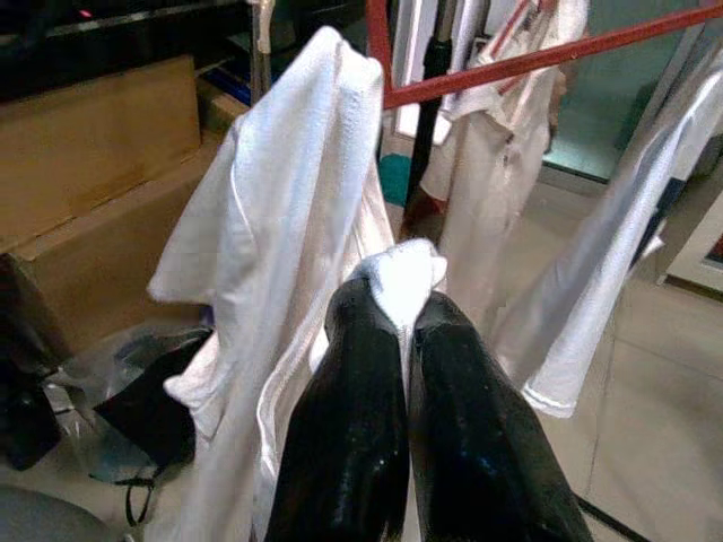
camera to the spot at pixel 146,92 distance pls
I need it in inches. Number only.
33
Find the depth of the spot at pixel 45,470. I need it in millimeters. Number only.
858
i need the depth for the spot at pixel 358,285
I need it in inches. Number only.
3
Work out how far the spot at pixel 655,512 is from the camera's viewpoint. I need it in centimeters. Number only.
83
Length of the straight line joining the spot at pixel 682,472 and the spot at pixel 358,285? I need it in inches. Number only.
43
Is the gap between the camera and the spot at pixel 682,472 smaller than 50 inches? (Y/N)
Y
